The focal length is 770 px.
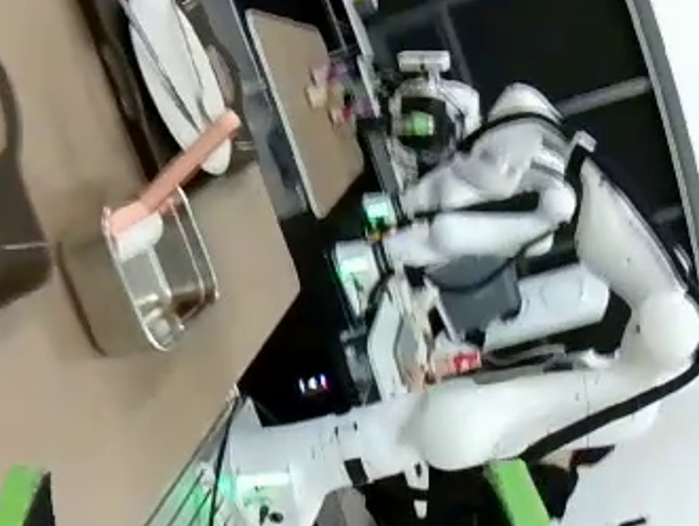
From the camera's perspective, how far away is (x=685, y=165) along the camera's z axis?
4.59 m

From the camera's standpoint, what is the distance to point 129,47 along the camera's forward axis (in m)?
0.80

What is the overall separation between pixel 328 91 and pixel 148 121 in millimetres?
1793

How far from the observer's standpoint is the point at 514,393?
0.99 meters

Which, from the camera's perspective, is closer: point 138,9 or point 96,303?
point 96,303

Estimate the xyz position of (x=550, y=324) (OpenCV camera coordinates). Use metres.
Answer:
(1.261, 0.378, 4.706)

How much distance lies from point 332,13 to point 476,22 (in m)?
0.93

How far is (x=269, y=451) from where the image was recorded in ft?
3.63

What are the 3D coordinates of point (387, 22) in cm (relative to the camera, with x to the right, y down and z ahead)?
(27.1, -157.3, 487.9)

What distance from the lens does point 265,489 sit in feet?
3.54

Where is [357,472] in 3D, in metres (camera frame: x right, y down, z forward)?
(0.016, 0.298, 1.073)

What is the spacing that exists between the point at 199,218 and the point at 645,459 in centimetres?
373.0

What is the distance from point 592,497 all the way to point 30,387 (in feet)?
12.51

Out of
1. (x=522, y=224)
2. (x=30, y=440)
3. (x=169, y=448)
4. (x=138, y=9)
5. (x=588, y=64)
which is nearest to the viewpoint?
(x=30, y=440)

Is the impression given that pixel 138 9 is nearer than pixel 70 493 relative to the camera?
No

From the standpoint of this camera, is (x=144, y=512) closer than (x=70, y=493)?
No

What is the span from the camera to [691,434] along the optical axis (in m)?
3.98

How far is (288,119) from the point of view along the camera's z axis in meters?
2.05

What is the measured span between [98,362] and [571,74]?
466.4cm

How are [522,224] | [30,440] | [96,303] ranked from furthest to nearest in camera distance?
[522,224] > [96,303] > [30,440]

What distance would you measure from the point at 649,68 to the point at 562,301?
62.50 inches

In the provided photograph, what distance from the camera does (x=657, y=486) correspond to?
3657mm

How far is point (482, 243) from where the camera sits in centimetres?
211.3
